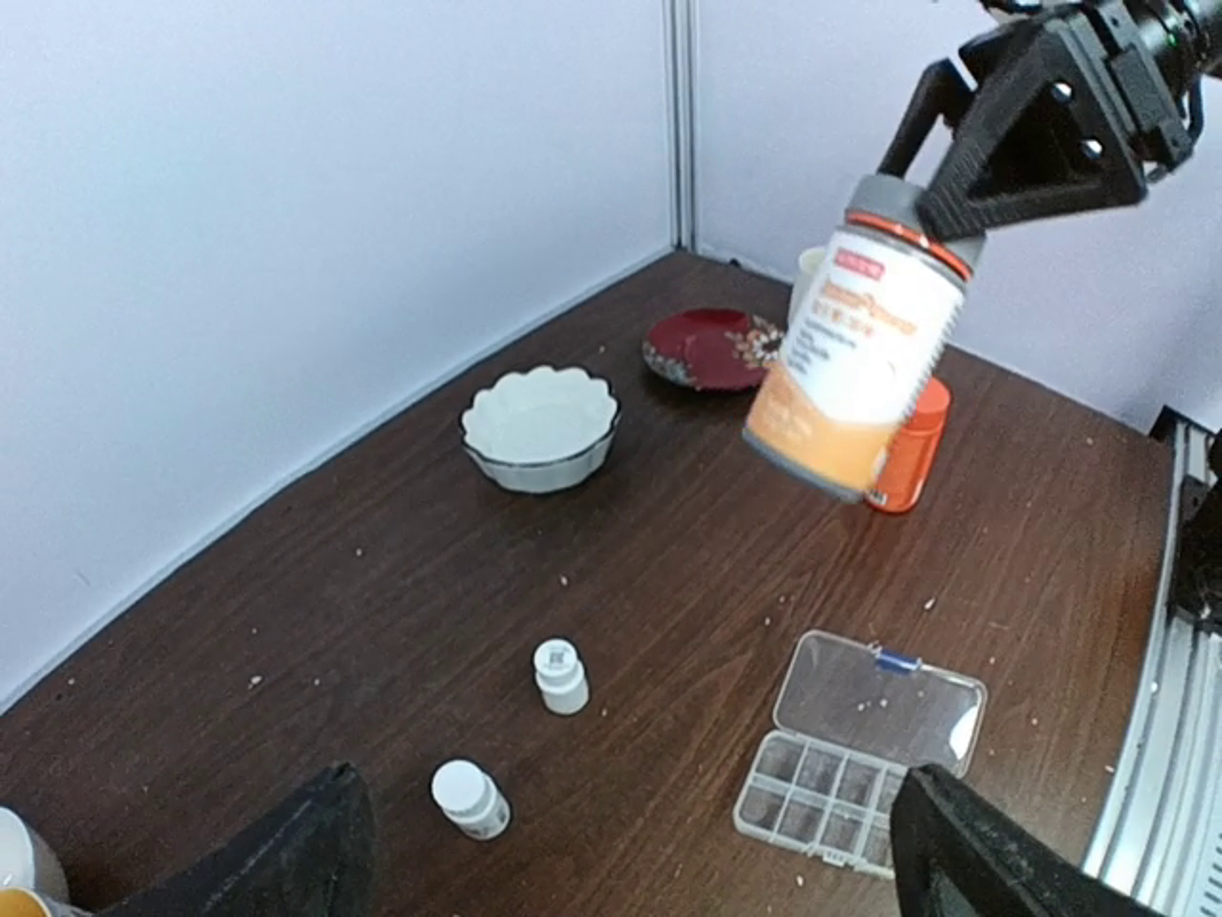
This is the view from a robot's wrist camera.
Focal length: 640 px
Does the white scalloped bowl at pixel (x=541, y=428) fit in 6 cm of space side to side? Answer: no
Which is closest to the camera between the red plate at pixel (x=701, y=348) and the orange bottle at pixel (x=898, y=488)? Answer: The orange bottle is nearer.
